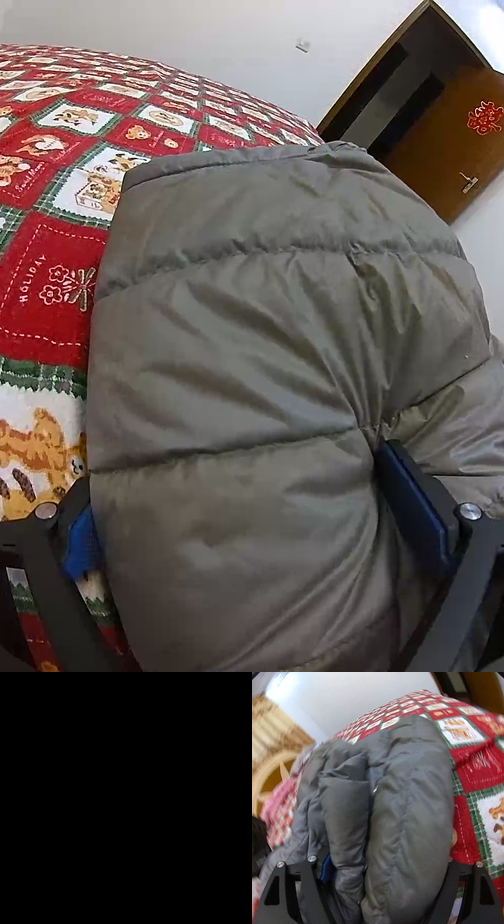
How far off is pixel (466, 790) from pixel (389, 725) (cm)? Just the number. 36
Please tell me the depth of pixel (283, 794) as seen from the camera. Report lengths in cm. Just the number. 80
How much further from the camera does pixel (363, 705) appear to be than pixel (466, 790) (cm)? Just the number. 145
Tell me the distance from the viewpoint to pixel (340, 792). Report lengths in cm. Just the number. 9
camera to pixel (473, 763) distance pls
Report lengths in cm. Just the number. 12
